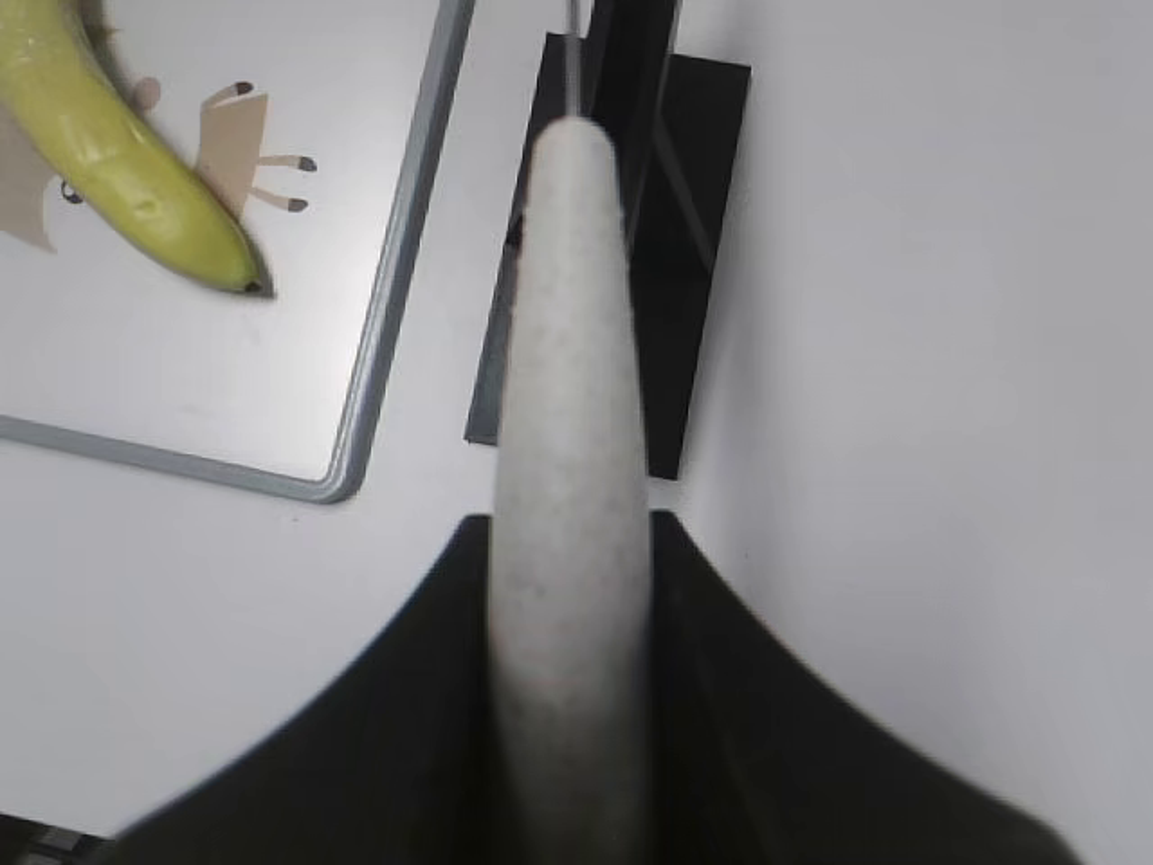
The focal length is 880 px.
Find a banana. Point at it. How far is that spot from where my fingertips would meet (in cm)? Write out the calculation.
Where the fingertips would meet: at (570, 584), depth ≈ 12.1 cm
Banana: at (58, 91), depth ≈ 29.9 cm
Ahead = object depth - fingertip depth = 29.9 - 12.1 = 17.8 cm
Right of the fingertips ≈ -17.4 cm
Down from the fingertips ≈ -12.9 cm
Total distance = √(ahead² + right² + down²) = √(17.8² + (-17.4)² + (-12.9)²) = 28.0 cm
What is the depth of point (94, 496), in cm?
32.5
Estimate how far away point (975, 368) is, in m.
0.323
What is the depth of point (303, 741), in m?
0.070
